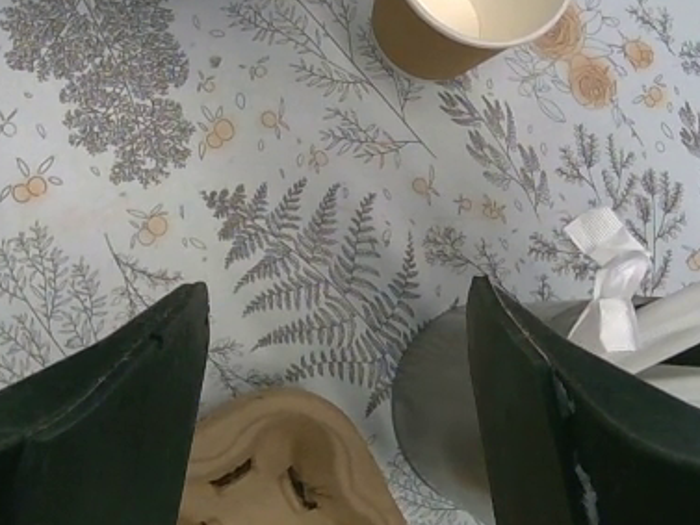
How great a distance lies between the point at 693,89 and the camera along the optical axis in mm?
434

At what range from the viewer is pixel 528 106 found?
1.346 feet

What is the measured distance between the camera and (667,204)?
0.424 metres

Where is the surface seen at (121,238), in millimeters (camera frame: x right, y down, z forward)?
(-113, -12, 360)

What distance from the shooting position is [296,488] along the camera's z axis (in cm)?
34.2

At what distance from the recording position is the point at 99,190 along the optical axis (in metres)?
0.359

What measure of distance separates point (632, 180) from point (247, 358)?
240 mm

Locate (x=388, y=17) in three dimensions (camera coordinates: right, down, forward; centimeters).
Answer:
(1.9, -11.7, 34.1)

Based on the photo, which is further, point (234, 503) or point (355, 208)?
point (355, 208)

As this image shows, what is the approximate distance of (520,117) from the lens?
16.11 inches

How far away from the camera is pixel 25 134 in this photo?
0.354 m

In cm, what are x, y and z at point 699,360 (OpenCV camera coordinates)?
(12.4, 3.5, 26.3)

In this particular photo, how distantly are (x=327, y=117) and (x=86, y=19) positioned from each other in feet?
0.440

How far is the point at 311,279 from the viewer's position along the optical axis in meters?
0.378

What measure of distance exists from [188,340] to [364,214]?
260 mm

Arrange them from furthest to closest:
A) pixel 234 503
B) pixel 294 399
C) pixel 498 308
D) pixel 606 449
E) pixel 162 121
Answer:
pixel 162 121 → pixel 234 503 → pixel 294 399 → pixel 498 308 → pixel 606 449

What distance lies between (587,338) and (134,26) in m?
0.283

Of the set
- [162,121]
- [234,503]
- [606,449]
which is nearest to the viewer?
[606,449]

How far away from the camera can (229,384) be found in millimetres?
366

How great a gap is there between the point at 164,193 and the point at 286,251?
6.8cm

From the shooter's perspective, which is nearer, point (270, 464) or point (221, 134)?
point (270, 464)

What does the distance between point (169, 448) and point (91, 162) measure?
272 mm
